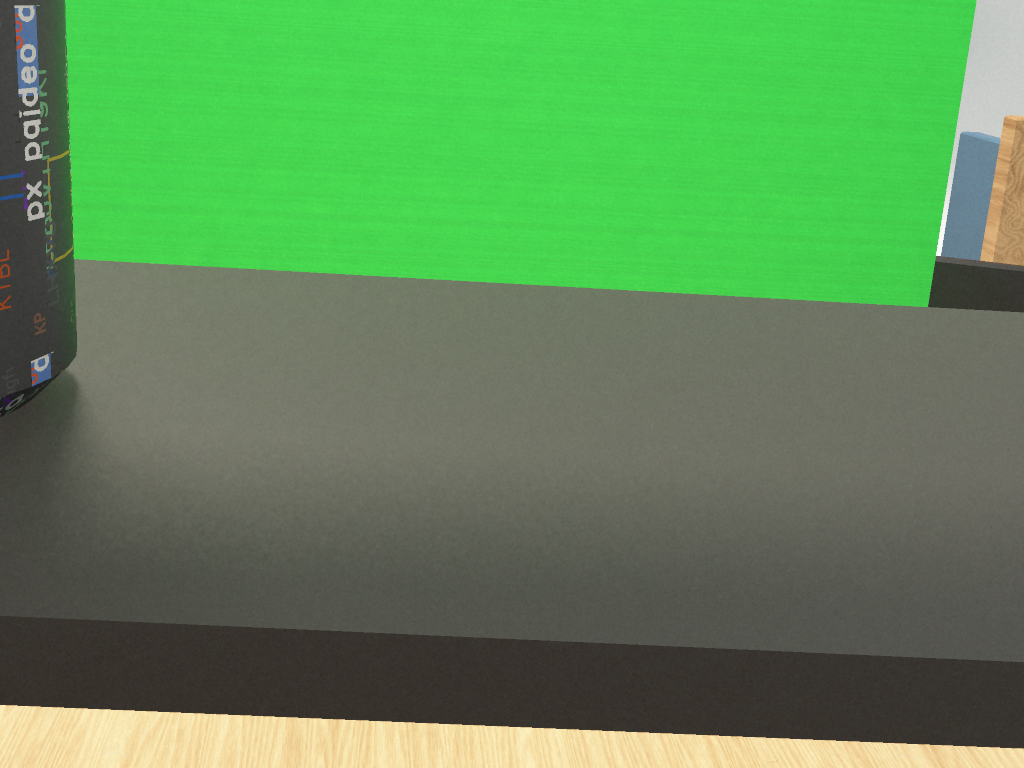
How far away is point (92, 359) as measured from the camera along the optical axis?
24.1 centimetres

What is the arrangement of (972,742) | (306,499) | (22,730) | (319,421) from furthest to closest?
1. (22,730)
2. (319,421)
3. (306,499)
4. (972,742)

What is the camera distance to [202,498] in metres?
0.182

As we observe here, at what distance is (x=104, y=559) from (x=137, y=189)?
739 mm

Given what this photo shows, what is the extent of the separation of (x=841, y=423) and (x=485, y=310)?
0.093 meters

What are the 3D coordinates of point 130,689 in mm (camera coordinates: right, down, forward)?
(-43, 35, 150)

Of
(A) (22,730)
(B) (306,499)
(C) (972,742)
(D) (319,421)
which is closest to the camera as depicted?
(C) (972,742)

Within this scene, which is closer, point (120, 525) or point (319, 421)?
point (120, 525)

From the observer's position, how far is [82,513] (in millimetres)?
175

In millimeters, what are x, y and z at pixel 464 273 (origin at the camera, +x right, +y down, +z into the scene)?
(-32, -75, 895)

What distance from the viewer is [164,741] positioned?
0.612m

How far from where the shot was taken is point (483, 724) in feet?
0.499

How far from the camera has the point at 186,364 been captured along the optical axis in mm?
242

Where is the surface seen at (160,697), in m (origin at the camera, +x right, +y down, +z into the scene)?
(-0.040, 0.036, 0.150)

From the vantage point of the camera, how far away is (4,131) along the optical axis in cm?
19.1

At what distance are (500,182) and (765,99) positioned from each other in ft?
0.607

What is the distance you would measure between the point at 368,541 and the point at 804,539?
2.36 inches

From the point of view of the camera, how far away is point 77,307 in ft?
0.904

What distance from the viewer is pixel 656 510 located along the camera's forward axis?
188 mm

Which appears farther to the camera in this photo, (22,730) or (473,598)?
(22,730)

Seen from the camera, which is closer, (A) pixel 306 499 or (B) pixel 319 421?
(A) pixel 306 499

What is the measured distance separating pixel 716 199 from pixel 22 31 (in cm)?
73.9

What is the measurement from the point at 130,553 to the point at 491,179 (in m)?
0.732
